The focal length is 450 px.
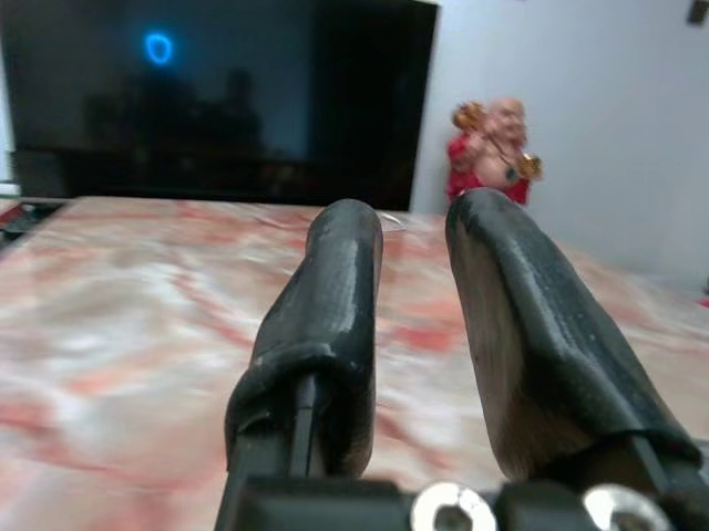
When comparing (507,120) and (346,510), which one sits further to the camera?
(507,120)

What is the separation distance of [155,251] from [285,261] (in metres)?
0.15

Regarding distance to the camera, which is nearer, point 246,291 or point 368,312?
point 368,312

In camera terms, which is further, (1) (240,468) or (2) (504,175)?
(2) (504,175)

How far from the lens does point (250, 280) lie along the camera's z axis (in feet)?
1.51

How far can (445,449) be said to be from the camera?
0.803 ft

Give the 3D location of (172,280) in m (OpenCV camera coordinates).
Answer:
(-0.184, 0.027, 0.444)

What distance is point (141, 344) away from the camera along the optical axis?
1.061 ft

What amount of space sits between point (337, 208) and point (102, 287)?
40.0 cm

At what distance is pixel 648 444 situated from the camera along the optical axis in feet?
0.20

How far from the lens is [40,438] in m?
0.23

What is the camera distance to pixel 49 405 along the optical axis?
0.25 metres

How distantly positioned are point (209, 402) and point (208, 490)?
0.07m

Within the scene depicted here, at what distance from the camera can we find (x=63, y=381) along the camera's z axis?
0.27m

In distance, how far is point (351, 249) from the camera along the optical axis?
0.07m

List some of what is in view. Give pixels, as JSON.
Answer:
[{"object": "dark screen", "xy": [223, 89]}]

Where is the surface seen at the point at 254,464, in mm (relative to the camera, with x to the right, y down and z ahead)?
(-15, 31, 65)

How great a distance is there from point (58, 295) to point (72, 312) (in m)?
0.04
